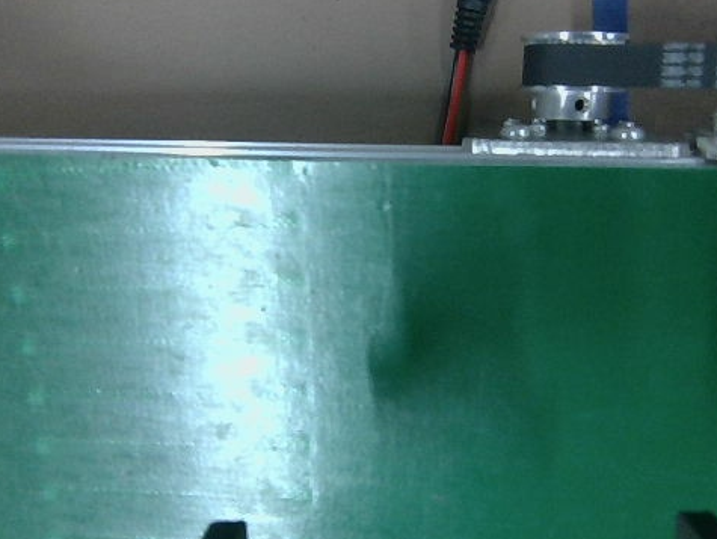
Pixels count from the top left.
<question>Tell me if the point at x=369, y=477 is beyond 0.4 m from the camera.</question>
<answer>No.</answer>
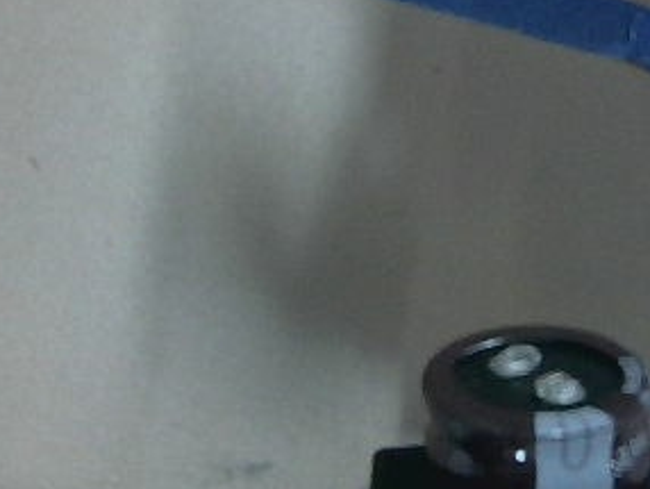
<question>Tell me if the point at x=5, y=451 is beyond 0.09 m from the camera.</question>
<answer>Yes.</answer>
